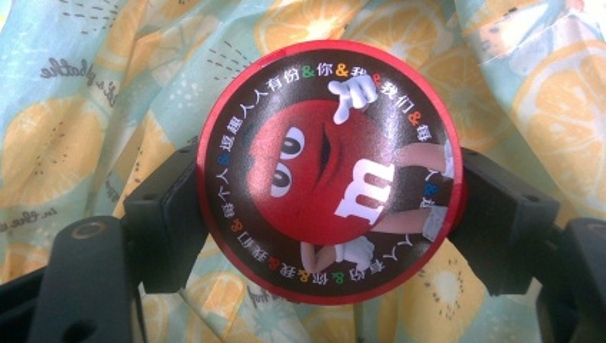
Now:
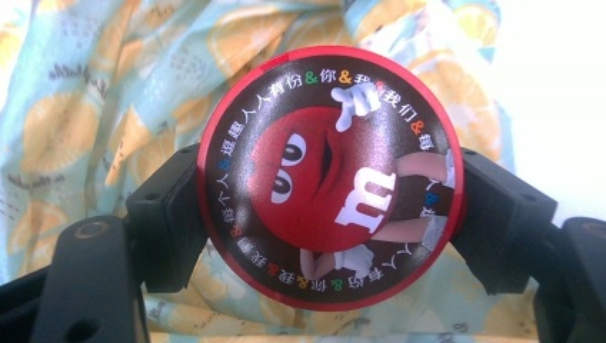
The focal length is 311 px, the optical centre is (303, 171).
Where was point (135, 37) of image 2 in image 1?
[152, 29]
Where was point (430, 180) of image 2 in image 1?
moved
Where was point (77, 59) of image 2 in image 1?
[82, 52]
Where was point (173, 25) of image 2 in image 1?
[200, 13]
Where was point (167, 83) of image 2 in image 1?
[202, 86]
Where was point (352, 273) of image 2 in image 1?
moved
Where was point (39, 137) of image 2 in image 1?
[25, 160]
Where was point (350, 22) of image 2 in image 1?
[469, 2]
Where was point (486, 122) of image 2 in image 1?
out of view
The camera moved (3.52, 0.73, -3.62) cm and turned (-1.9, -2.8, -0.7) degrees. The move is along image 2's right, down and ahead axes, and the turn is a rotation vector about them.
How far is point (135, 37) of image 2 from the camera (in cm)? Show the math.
Same point in image 1: (152, 29)
Lens distortion: small
Without the rotation = (152, 29) rotated by (1.9, 2.8, 0.7) degrees = (170, 18)
Shift in x = 170 − 135 = 35 px
Pixels from centre = 170 − 303 = -133 px
Depth = (focal length × move right − pixels from centre × move ahead) ÷ shift = (311 × 3.52 − (-133) × (-3.62)) ÷ 35 = (1094.72 − 481.46) ÷ 35 = 613.26 ÷ 35 = 17.5 cm
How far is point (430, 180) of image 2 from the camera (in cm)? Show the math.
Same point in image 1: it moved, so can't triangulate
Depth by eye ≈ 8.0 cm
